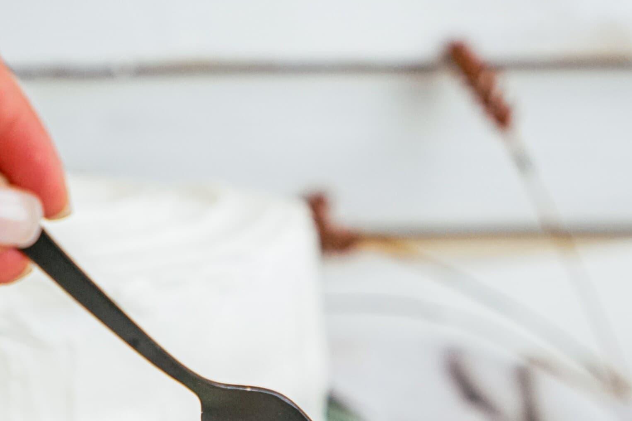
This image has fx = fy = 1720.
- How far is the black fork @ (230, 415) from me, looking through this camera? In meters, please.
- Approximately 0.405 meters
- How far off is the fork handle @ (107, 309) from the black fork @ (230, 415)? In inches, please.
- Approximately 1.5 inches
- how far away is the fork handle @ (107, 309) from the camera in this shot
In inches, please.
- Approximately 16.2 inches
